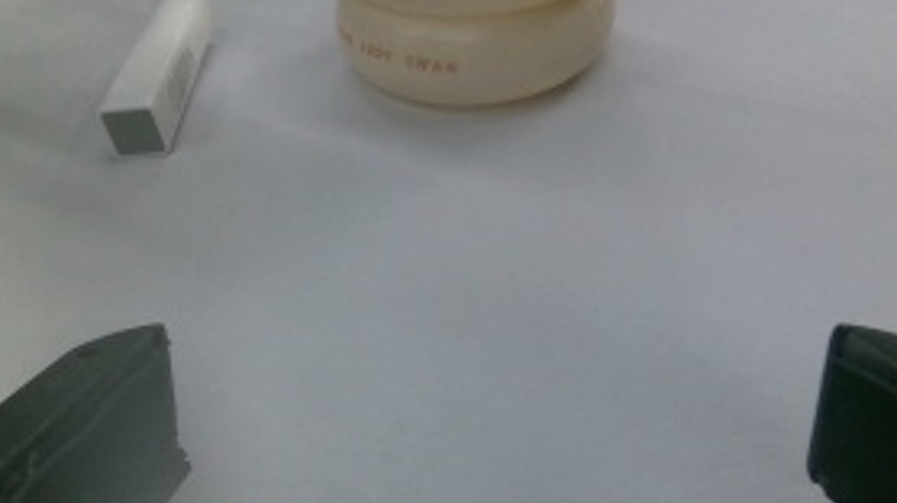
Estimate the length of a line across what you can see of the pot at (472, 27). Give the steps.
Physical size: about 9.5 cm
Edges: (337, 12), (611, 12)
Size in the image = 611 - 337 = 274 px
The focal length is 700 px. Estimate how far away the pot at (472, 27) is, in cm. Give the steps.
Distance = focal length * physical size / size in the image = 700 * 9.5 / 274 = 24.3 cm
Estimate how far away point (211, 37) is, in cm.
30.7
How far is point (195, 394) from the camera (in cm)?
16.6
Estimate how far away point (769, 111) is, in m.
0.232
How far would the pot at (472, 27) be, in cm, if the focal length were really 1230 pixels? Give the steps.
Distance = focal length * physical size / size in the image = 1230 * 9.5 / 274 = 42.6 cm
